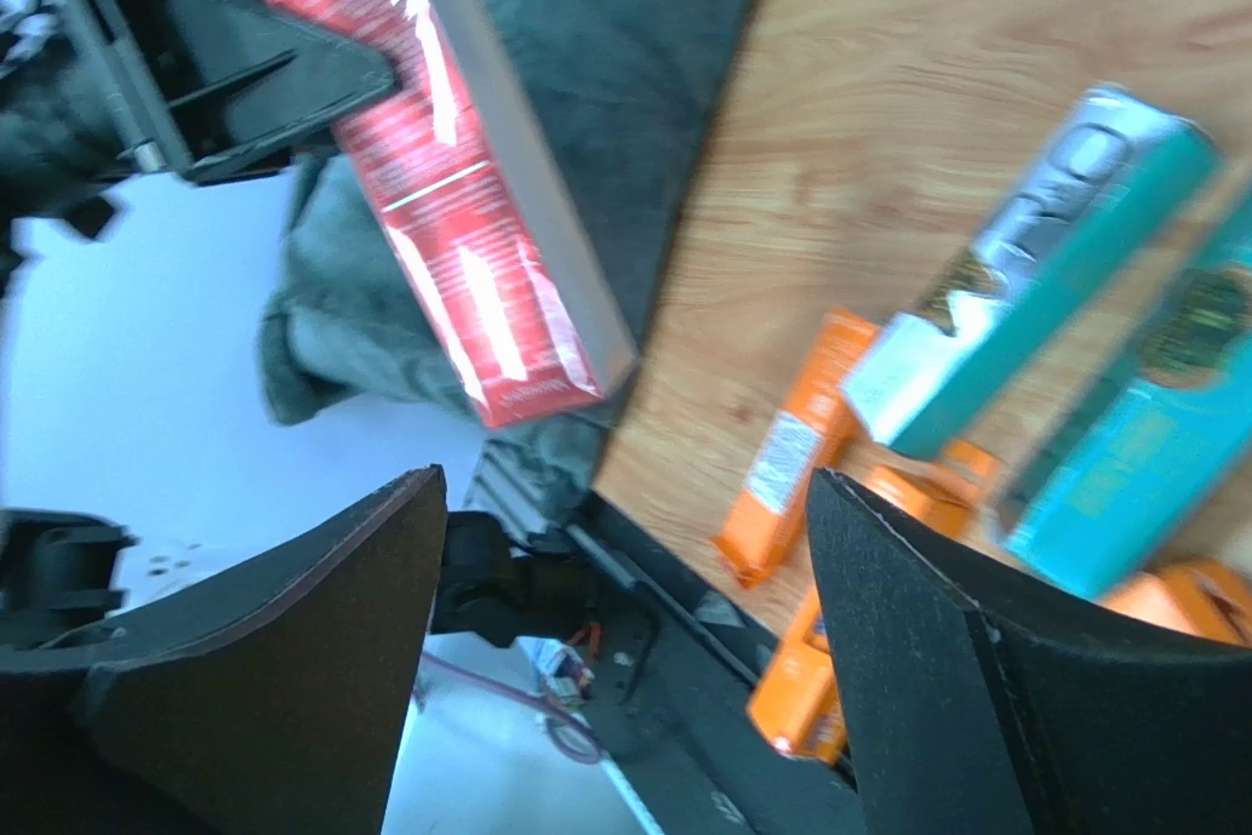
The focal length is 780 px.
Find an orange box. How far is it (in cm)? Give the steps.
Position in the image: (815, 421)
Edge pixels: (736, 578), (868, 321)
Span in the image = √((868 − 736)² + (578 − 321)²) = 289 px
Physical span ≈ 16.8 cm
Depth = focal length × physical span / span in the image = 780 × 16.8 / 289 = 45.3 cm
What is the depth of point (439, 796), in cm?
78.5
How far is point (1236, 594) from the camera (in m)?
0.278
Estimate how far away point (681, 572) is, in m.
0.586
